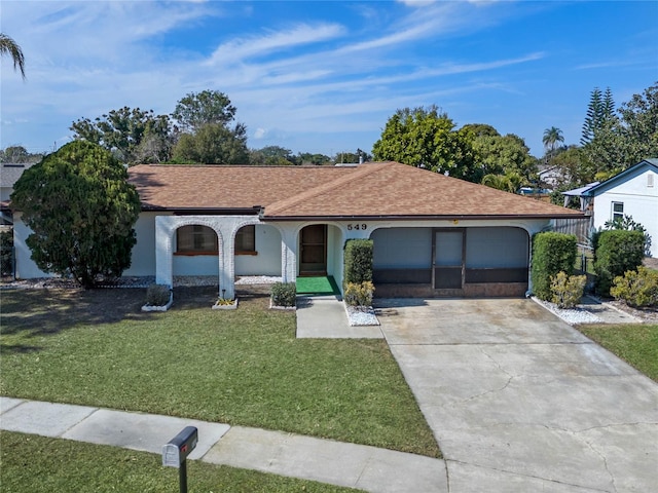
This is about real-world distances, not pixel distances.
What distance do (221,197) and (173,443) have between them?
46.9ft

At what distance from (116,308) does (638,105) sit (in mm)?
36467

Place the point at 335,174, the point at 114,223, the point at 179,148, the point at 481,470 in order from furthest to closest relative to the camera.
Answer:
the point at 179,148 > the point at 335,174 > the point at 114,223 > the point at 481,470

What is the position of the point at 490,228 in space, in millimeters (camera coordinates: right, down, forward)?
(4718, -524, 16172)

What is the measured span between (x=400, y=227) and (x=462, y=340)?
4.27 m

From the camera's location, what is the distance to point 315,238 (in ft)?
62.6

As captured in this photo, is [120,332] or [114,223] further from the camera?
[114,223]

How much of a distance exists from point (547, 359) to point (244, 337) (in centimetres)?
629

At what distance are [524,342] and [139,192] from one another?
13.0 meters

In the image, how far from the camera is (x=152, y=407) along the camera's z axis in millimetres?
8461

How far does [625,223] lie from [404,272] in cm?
1236

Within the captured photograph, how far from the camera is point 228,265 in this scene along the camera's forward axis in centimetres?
1530

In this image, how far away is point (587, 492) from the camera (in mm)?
6469

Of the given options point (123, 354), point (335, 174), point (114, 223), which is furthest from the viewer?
point (335, 174)

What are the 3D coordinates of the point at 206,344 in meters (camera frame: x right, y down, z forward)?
(-2.56, 2.05, 11.58)

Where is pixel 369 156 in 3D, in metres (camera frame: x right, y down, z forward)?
(4.76, -10.54, 65.00)

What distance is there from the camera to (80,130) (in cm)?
5706

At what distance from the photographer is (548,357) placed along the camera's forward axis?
11.1m

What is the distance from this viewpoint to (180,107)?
7138cm

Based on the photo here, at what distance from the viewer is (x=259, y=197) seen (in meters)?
18.6

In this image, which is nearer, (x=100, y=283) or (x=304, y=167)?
(x=100, y=283)

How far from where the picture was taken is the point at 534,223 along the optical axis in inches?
611

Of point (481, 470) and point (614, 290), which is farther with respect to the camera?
point (614, 290)
